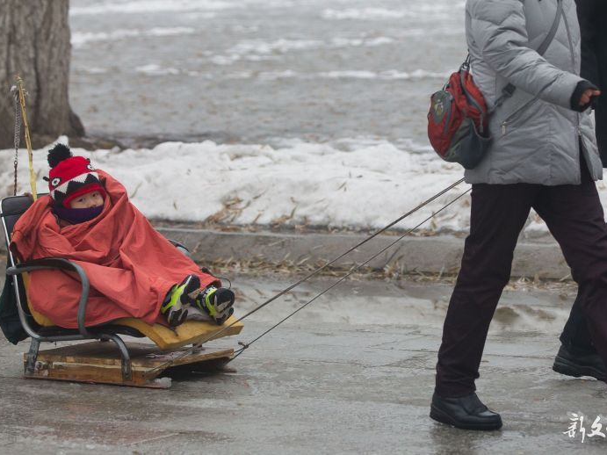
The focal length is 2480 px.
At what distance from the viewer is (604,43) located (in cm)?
999

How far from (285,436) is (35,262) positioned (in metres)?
2.21

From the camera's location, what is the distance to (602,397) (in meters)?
10.2

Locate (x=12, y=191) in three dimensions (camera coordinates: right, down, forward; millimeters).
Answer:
(-2366, -290, 20171)

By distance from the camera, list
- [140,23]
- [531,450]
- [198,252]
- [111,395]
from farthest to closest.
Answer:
1. [140,23]
2. [198,252]
3. [111,395]
4. [531,450]

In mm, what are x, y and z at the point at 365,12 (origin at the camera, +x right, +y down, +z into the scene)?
(1419, -4885, 56376)

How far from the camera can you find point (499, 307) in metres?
14.5

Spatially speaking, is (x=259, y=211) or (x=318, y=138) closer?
(x=259, y=211)

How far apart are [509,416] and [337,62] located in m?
29.3

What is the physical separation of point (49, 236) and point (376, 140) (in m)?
14.2

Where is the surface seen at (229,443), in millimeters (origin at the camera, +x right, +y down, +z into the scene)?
(-273, 797, 9164)

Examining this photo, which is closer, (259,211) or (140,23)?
(259,211)

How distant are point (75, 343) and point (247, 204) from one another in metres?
6.09

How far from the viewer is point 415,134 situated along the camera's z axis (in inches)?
1028

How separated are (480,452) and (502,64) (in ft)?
4.53

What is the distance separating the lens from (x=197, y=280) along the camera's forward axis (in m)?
11.1

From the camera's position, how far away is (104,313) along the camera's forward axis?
10984mm

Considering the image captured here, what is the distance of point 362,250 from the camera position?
16672 mm

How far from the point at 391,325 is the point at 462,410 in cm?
445

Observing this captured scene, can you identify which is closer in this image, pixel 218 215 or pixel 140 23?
pixel 218 215

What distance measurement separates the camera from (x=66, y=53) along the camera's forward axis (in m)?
23.4

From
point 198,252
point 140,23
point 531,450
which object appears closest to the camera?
point 531,450

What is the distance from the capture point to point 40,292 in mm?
11202
